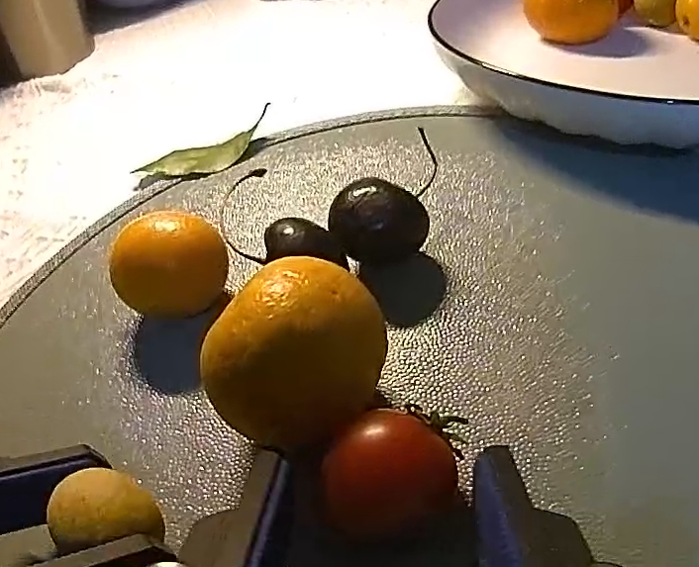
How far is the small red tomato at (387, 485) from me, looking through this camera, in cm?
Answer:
11.1 centimeters
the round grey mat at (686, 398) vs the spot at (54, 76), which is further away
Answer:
The spot at (54, 76)
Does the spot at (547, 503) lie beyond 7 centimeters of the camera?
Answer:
Yes
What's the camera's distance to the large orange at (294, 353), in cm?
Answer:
12.0 centimeters
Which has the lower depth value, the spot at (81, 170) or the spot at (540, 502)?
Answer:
The spot at (540, 502)
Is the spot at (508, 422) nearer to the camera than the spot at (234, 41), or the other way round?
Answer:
The spot at (508, 422)
